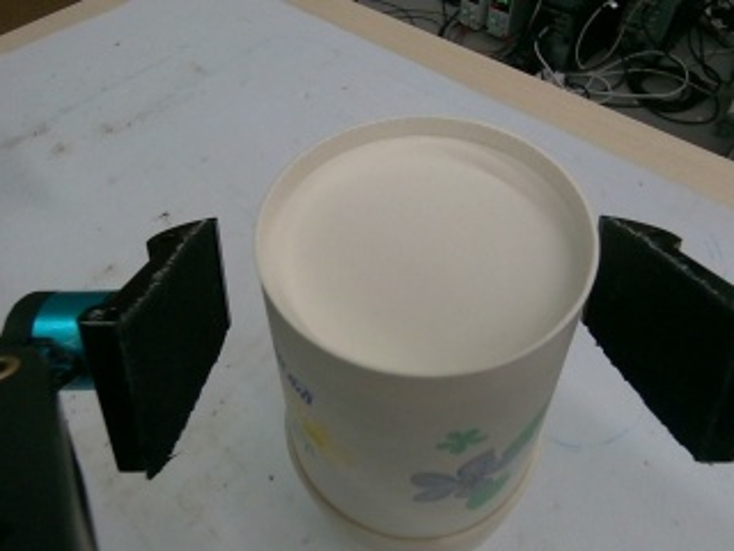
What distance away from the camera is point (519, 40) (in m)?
1.528

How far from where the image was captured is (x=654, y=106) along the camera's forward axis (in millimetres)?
1360

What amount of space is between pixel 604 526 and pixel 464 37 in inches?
67.21

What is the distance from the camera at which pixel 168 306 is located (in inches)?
3.28

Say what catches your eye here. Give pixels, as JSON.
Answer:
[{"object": "top cup", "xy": [420, 246]}]

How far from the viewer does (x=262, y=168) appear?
360mm

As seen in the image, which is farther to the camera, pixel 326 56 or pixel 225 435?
pixel 326 56

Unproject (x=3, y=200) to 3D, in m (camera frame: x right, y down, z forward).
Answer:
(-0.261, -0.054, 0.355)

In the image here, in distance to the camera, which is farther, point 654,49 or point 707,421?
point 654,49

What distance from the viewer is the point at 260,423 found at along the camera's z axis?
249 millimetres

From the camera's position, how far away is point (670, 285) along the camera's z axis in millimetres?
81

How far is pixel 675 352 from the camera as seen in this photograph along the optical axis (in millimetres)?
80

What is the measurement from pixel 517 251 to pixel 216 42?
1.529ft

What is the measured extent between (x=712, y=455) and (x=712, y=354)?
0.017 m

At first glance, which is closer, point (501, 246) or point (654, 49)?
point (501, 246)

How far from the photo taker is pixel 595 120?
0.375 metres

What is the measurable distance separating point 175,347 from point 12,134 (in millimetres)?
425

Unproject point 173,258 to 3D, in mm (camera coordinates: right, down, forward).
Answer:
(-34, -3, 87)
